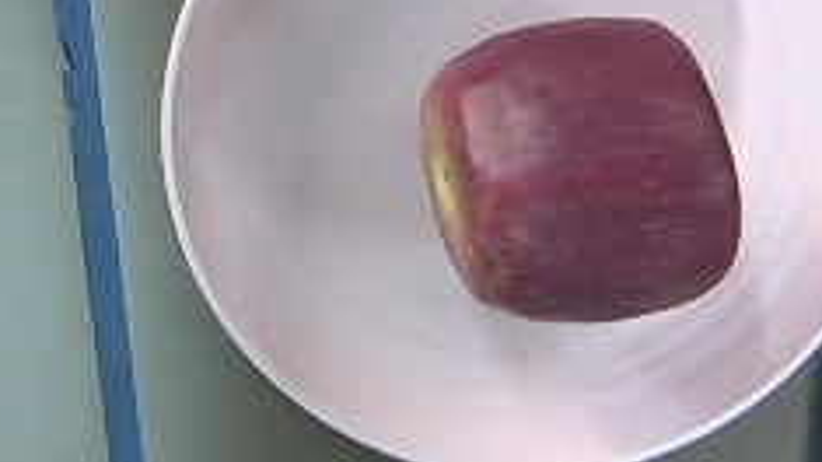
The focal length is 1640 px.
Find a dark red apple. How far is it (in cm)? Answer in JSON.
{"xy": [571, 134], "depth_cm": 38.0}
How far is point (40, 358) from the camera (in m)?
0.470
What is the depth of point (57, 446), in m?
0.475
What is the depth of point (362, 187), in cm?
45.4
